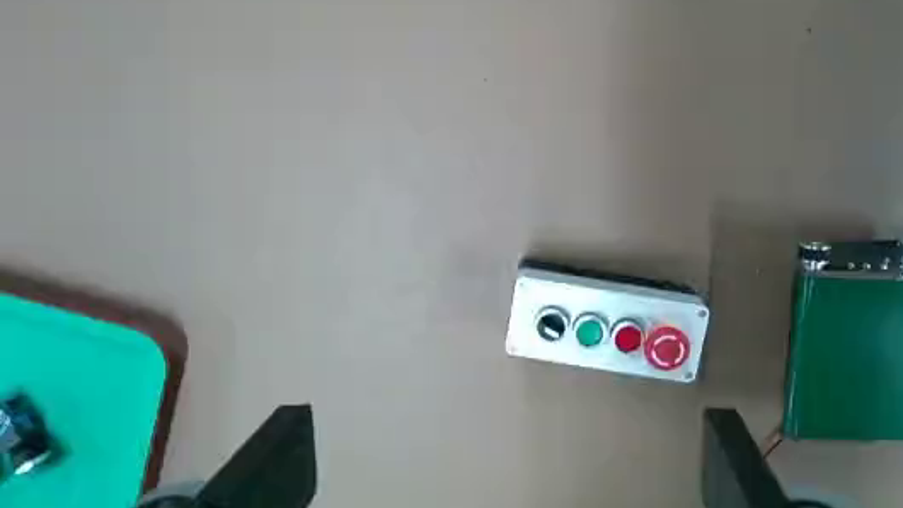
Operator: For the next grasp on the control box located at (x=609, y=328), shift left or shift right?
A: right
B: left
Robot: A
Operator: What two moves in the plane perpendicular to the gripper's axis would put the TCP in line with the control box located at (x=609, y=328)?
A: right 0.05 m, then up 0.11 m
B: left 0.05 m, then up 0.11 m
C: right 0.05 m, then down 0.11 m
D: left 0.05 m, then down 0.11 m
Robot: C
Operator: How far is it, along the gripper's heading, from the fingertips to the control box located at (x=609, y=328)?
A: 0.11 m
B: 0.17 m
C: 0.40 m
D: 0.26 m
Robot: C
